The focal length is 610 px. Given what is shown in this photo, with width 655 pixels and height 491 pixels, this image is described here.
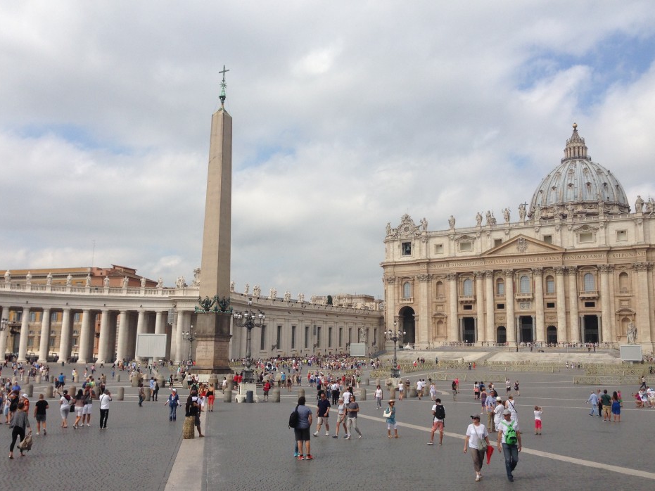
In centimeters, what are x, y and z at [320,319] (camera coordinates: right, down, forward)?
(-89, 926, 7637)

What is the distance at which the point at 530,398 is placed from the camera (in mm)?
26474

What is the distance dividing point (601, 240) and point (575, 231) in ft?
10.8

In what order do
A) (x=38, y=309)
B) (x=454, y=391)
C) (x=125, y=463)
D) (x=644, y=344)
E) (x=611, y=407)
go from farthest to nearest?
1. (x=644, y=344)
2. (x=38, y=309)
3. (x=454, y=391)
4. (x=611, y=407)
5. (x=125, y=463)

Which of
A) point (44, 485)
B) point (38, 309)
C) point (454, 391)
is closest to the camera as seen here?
point (44, 485)

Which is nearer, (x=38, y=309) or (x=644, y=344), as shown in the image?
(x=38, y=309)

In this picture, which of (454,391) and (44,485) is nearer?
(44,485)

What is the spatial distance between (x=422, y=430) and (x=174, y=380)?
1912 centimetres

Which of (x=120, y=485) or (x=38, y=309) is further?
(x=38, y=309)

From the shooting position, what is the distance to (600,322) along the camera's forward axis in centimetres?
7350

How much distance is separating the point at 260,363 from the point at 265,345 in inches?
601

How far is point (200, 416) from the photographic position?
18050 millimetres

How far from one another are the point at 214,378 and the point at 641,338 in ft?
197

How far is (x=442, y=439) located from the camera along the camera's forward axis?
13747 mm

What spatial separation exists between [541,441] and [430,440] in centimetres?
270

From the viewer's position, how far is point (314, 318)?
75.0 meters

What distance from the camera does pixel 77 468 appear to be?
10062mm

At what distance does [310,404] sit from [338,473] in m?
13.3

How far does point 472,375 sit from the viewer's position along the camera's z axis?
38.6 meters

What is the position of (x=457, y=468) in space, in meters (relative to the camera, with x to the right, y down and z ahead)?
(2.30, 3.93, 10.73)

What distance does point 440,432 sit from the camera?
43.8 feet

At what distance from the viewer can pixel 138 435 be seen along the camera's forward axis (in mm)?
14154

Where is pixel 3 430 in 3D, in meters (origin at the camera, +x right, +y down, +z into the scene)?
(-7.91, 4.50, 14.73)
